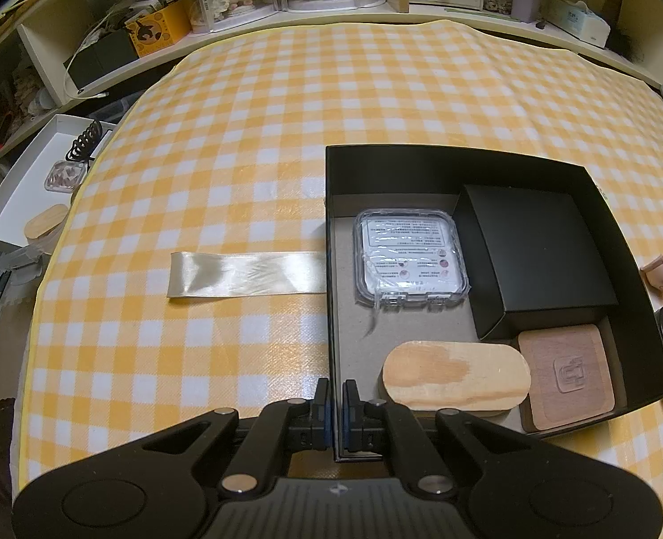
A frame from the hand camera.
(1) Give me the range from the camera to the point at column 541, row 179.
Solution: about 0.203 m
(2) What is the distance between the camera and the point at column 459, row 176?
Solution: about 0.211 m
(3) At what distance from the camera does the point at column 168, row 190 appear?
Solution: about 0.269 m
(4) Along the viewing direction, how far away is the point at column 410, row 432?
Solution: about 0.077 m
(5) Measure how far the point at column 520, row 415 and the point at column 410, row 432 are from each other.
Solution: about 0.135 m
(6) What distance separates the point at column 520, row 415 from the camera?
Solution: about 0.163 m
(7) Work out how far the point at column 80, row 153 is from the camera's viewpoint.
Solution: about 0.481 m
